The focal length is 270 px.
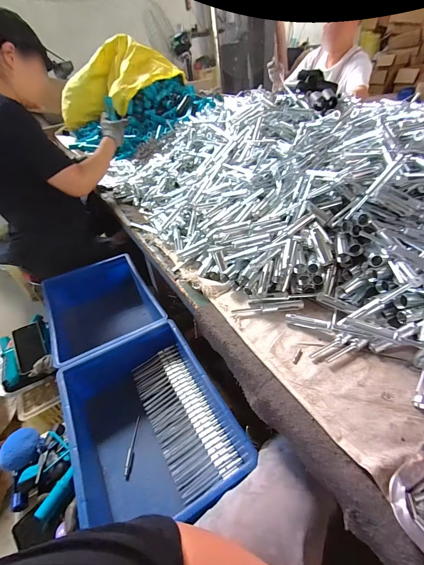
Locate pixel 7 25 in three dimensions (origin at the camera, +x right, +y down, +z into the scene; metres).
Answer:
(-0.635, -0.799, 0.850)

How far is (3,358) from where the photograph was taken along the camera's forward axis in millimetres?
769

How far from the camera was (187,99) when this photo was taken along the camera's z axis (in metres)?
1.409

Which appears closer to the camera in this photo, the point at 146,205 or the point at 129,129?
the point at 146,205

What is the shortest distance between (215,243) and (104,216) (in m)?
1.006

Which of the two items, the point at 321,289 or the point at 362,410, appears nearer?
the point at 362,410

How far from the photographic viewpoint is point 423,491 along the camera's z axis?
28.3 cm

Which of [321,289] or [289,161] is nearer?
[321,289]

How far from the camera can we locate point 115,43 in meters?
1.482

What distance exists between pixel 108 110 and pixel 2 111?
38.5cm

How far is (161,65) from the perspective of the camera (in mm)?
1481

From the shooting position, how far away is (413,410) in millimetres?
356

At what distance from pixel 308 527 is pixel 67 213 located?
1.349 metres

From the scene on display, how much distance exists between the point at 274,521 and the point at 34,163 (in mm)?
1254

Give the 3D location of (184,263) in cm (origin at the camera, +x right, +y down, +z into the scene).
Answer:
(-6.3, -4.5, 63.5)

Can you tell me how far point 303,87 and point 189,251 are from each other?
60.4cm

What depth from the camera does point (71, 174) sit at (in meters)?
0.897

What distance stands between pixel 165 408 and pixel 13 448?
32.3 cm

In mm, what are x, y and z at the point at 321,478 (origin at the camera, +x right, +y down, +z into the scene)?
(130, 233, 325)

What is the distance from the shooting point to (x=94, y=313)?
986 mm

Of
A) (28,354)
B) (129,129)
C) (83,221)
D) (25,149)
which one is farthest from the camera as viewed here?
(129,129)

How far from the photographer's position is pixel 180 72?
1.528 m

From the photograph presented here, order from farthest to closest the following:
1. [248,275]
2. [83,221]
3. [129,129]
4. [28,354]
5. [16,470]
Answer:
[129,129] > [83,221] > [28,354] > [16,470] > [248,275]
